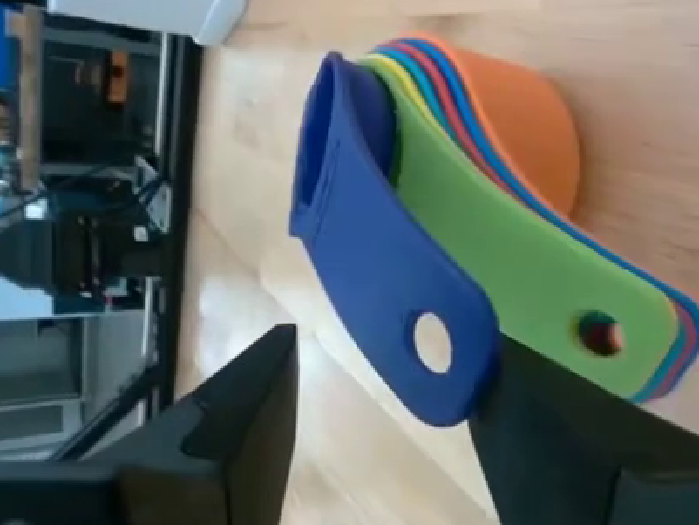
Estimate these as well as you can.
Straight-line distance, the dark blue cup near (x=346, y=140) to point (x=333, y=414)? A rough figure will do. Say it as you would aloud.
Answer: twenty-four centimetres
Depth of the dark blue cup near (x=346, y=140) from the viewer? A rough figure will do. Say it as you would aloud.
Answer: twelve centimetres
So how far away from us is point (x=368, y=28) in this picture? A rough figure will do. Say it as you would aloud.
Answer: thirty centimetres
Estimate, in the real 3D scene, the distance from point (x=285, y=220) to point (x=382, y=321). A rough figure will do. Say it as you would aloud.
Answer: twenty-eight centimetres
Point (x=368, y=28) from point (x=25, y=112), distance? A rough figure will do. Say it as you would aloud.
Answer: two hundred forty-six centimetres
